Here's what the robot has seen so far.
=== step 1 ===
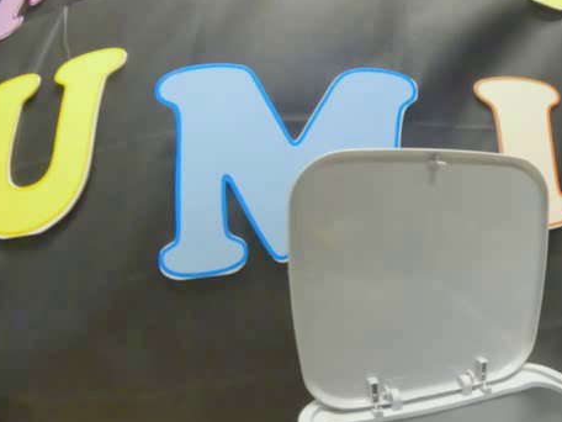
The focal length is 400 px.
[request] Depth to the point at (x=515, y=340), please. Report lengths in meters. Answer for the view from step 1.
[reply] 0.304
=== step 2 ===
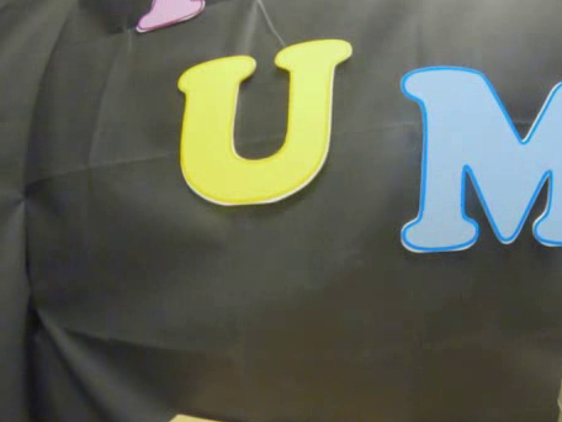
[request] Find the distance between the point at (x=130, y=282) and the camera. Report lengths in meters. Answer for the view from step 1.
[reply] 0.569
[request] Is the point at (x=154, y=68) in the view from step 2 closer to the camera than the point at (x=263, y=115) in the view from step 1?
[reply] nope
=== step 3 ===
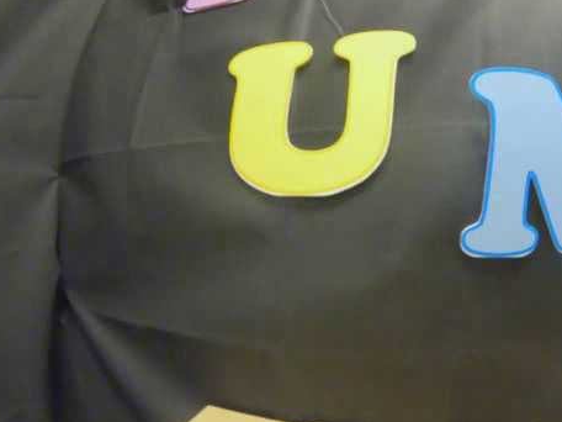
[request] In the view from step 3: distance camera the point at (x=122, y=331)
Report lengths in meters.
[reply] 0.857
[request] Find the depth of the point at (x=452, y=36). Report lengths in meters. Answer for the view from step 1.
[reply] 0.659
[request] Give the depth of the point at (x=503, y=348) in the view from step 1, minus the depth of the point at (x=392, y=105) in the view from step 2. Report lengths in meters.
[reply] -0.354
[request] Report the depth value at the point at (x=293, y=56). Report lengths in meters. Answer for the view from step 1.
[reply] 0.635
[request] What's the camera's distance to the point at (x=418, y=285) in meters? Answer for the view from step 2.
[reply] 0.610
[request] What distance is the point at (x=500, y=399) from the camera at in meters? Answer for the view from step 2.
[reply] 0.542
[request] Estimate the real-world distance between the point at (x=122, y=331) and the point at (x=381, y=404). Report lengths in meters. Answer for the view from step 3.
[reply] 0.619
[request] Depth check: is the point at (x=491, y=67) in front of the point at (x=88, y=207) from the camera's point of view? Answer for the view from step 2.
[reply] yep
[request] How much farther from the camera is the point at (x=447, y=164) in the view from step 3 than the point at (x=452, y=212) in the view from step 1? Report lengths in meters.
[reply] 0.292
